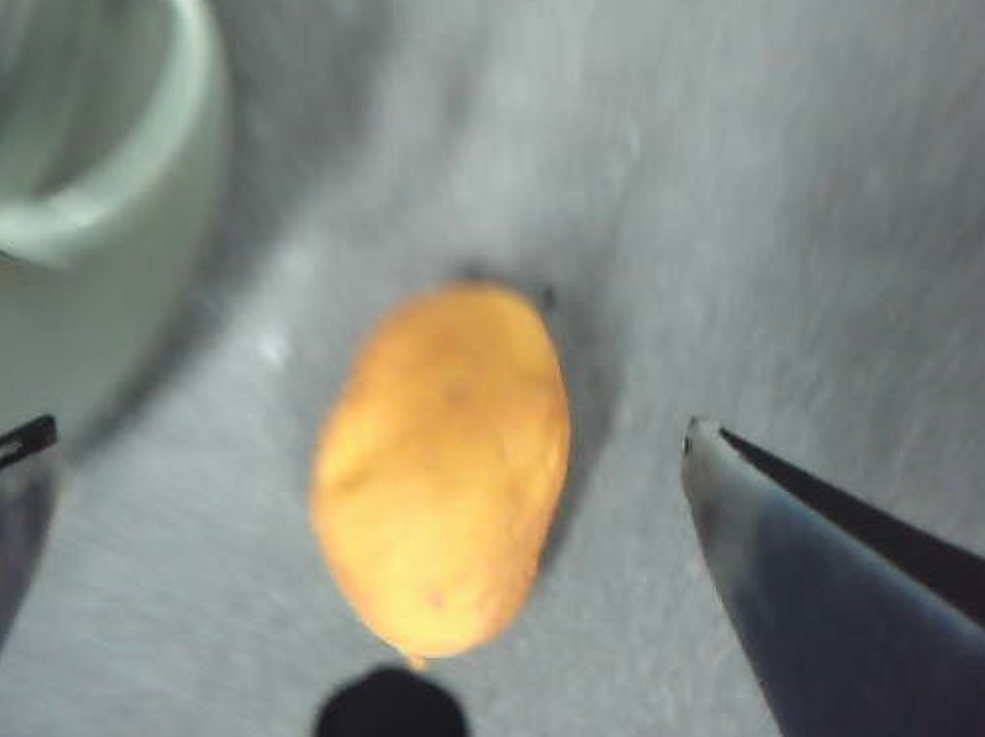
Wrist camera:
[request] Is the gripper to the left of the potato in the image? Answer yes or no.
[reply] yes
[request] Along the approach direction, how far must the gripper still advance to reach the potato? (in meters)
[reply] 0.077
